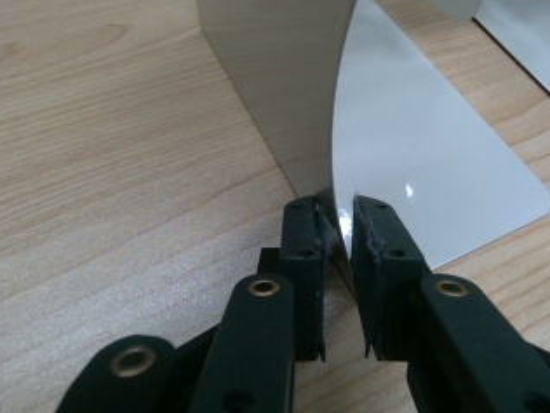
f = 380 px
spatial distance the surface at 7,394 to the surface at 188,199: 6.6 centimetres
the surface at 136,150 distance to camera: 13.1 centimetres
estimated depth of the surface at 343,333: 10.2 centimetres
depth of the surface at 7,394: 9.2 centimetres
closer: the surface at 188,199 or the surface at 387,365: the surface at 387,365
